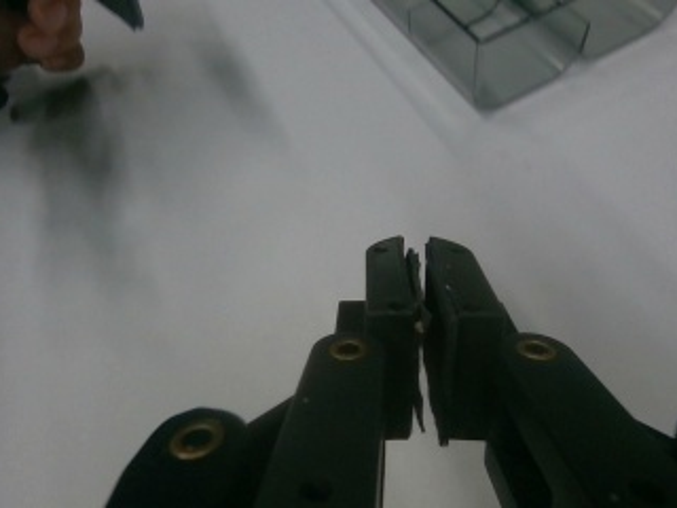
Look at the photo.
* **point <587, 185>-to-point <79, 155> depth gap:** 66 millimetres
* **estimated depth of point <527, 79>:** 212 millimetres
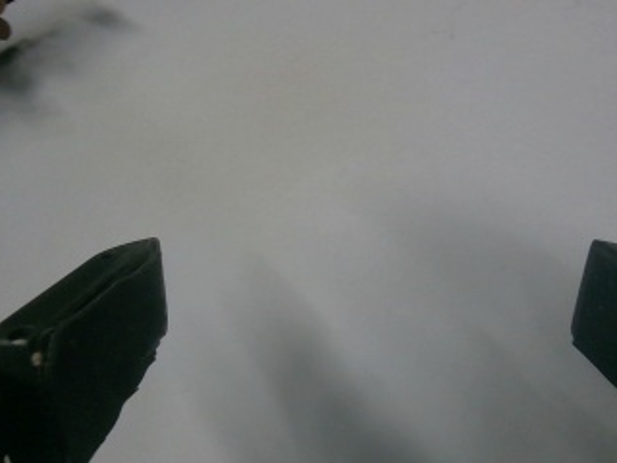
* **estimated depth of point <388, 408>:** 120 millimetres
